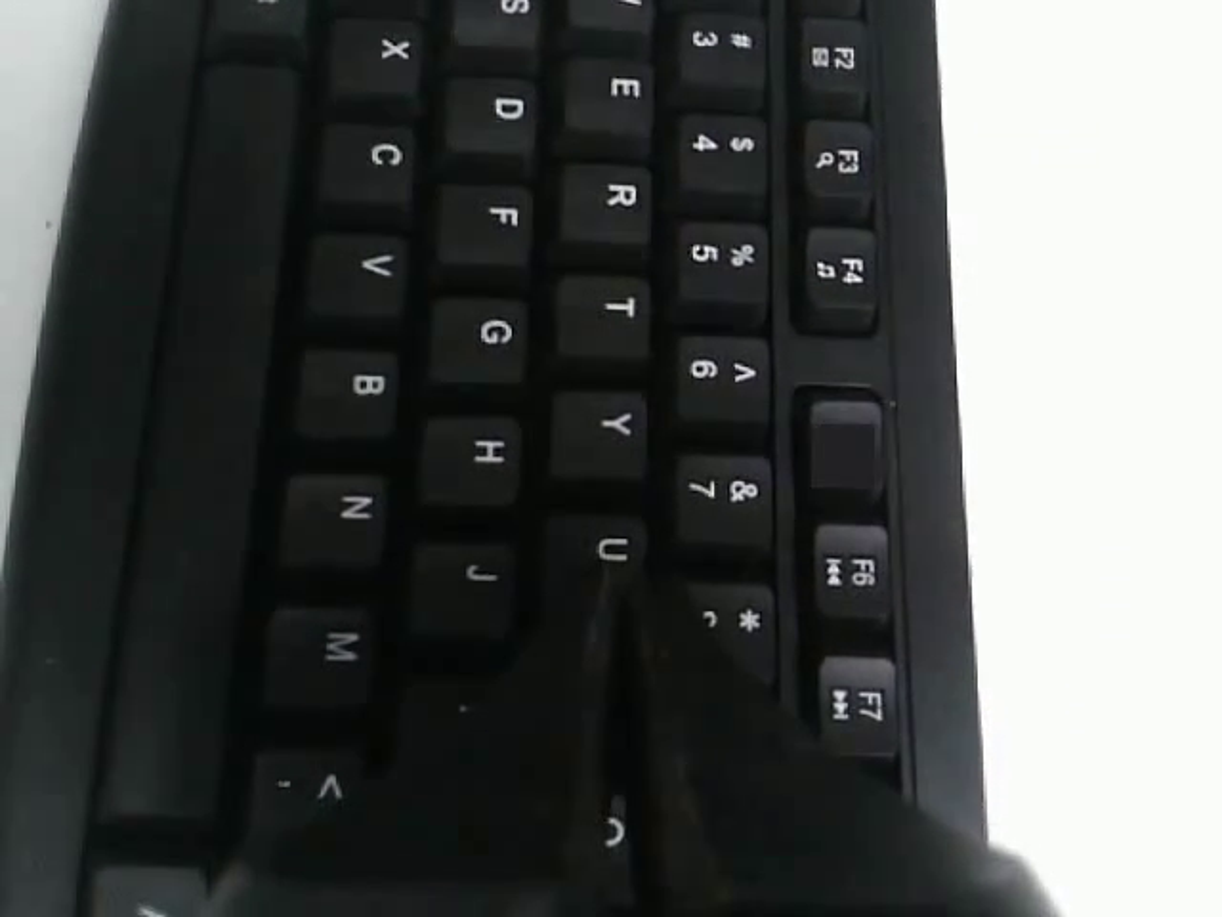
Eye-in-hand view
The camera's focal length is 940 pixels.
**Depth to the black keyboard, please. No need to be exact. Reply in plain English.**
It's 14 centimeters away.

